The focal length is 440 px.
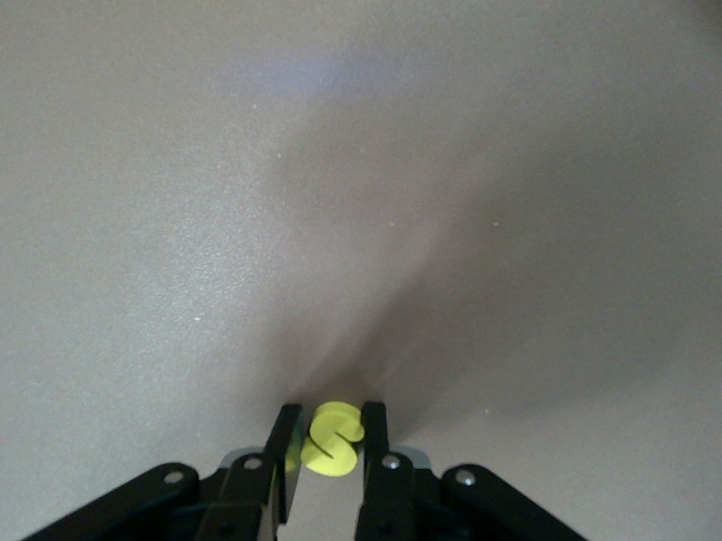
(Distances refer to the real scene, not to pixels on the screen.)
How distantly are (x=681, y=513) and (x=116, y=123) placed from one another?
243 millimetres

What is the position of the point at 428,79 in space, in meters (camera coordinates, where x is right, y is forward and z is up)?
(0.020, 0.136, 0.060)

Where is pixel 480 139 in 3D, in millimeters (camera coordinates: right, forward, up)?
(37, 139, 42)

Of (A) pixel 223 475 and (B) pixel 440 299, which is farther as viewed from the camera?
(B) pixel 440 299

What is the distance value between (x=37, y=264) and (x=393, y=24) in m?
0.14

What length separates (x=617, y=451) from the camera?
0.518ft

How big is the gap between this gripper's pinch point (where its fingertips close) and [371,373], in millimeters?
30

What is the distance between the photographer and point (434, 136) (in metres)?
0.14

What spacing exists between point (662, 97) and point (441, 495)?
0.14 m

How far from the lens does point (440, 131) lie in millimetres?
139

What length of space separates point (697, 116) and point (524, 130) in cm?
5.5

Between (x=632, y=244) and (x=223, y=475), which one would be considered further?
(x=632, y=244)

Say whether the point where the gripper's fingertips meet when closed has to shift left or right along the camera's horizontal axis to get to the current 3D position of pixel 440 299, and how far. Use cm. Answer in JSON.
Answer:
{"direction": "right", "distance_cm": 3.7}

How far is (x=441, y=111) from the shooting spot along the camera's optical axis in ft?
0.45

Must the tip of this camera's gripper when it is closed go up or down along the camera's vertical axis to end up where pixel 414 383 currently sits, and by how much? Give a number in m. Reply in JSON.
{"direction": "up", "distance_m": 0.020}

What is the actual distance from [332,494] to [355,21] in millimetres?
163

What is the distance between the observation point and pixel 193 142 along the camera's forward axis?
0.14 m

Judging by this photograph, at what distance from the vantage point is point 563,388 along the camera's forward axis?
0.15m

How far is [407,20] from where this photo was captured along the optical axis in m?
0.13

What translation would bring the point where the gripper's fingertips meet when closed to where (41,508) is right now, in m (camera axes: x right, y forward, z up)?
(-0.113, 0.002, -0.031)

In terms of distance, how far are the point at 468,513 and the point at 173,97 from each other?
0.14 meters

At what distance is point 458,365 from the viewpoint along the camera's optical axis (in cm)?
15.2

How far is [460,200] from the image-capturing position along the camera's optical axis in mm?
142

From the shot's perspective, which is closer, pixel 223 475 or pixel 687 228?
pixel 223 475

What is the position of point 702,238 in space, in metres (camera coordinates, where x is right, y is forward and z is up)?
(0.112, 0.143, 0.011)
